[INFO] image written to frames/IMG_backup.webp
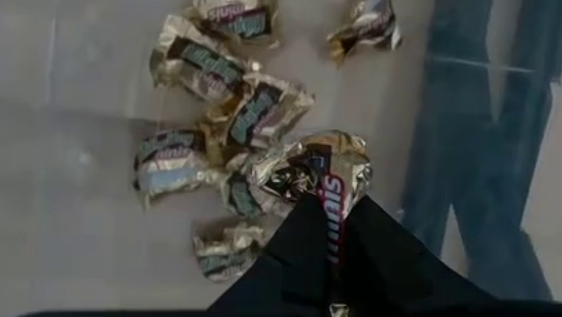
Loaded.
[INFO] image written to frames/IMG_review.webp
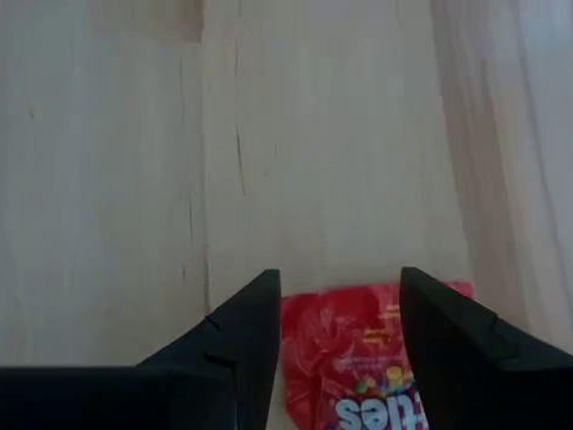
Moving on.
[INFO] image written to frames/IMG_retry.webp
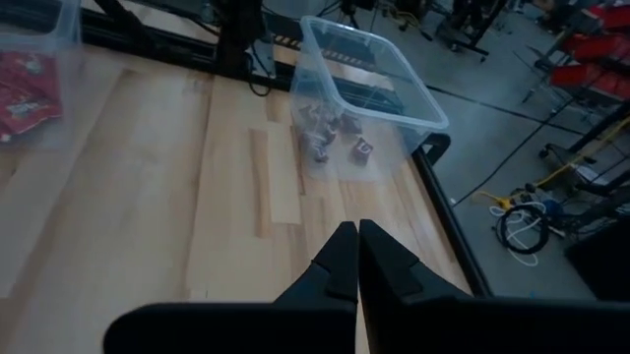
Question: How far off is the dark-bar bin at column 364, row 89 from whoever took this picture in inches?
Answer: Roughly 25.5 inches.

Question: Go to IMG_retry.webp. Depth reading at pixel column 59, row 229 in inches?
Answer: I'd say 12.4 inches.

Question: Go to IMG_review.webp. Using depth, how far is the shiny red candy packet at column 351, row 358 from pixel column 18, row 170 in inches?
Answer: Around 5.4 inches, point to point.

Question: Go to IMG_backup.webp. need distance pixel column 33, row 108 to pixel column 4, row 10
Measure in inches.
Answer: roughly 1.9 inches

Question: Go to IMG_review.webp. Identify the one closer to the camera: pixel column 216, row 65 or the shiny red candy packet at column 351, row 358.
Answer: Looks like the shiny red candy packet at column 351, row 358.

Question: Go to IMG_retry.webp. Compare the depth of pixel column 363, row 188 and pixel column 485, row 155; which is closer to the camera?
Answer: It's pixel column 363, row 188.

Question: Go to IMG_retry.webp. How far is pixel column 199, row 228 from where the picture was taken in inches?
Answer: Its depth is about 14.7 inches.

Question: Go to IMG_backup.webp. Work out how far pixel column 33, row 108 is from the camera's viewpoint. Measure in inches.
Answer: 8.9 inches from the camera.

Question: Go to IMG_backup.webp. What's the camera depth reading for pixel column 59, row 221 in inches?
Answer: Maybe 9.5 inches.

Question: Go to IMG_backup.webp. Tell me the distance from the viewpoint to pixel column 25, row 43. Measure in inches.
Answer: Maybe 8.6 inches.

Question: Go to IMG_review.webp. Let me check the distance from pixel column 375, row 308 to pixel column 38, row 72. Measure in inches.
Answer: I'd say 6.2 inches.

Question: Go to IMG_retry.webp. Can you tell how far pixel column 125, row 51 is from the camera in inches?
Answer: I'd estimate 20.7 inches.

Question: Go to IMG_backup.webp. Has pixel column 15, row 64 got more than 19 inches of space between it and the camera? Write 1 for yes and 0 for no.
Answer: 0

